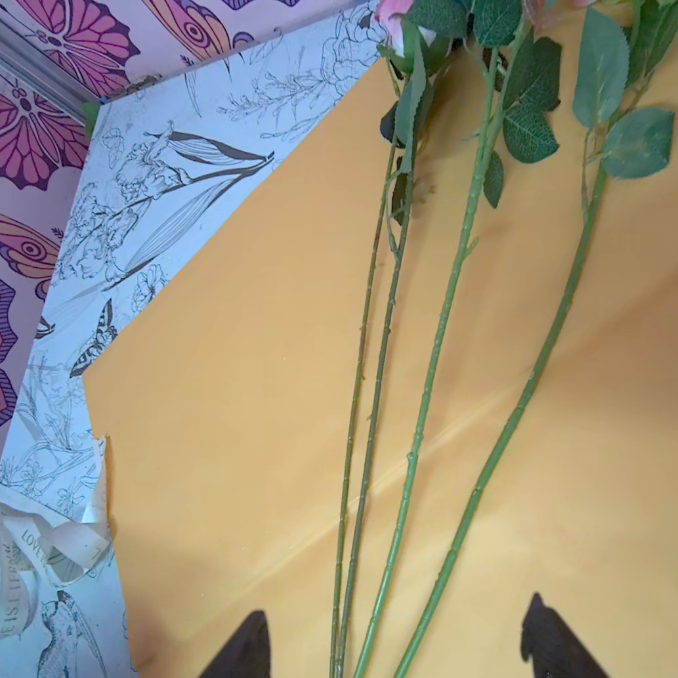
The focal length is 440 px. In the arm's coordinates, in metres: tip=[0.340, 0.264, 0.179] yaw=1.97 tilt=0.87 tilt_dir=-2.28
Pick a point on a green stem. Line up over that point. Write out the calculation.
Green stem: pixel (591, 211)
Going straight down, the gripper lands at: (538, 568)
Error right in the image ~ 0.049 m
Error up in the image ~ 0.186 m
Image right, in the arm's axes = (cos(yaw), sin(yaw)) = (cos(1.97), sin(1.97)) = (-0.389, 0.921)
Image up, in the arm's axes = (-sin(yaw), cos(yaw)) = (-0.921, -0.389)
Move = error right * image right + error up * image up = 0.049 * (-0.389, 0.921) + 0.186 * (-0.921, -0.389) = (-0.190, -0.027) m
New position = tip + move = (0.340, 0.264) + (-0.190, -0.027) = (0.150, 0.237) m
Distance to move = sqrt((-0.190)**2 + (-0.027)**2) = 0.192 m
Lined up before moving (within 0.02 m)? 0.192 >= 0.02, so no
